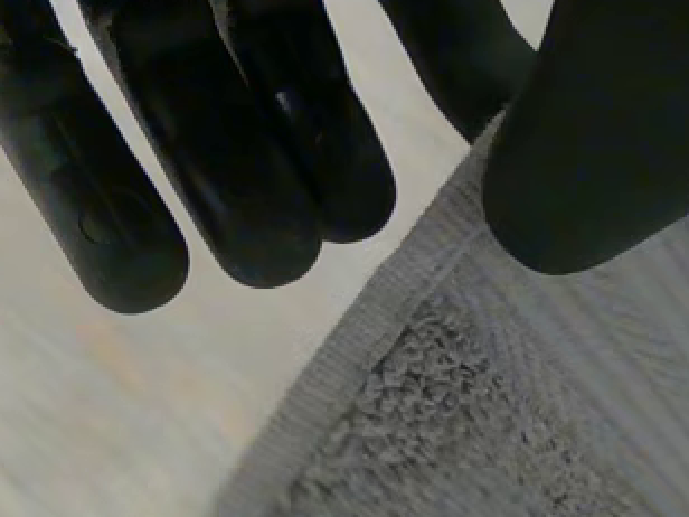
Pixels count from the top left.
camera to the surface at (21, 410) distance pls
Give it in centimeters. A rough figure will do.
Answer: 64 cm
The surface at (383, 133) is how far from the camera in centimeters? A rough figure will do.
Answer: 66 cm
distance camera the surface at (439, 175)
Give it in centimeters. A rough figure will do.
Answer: 65 cm
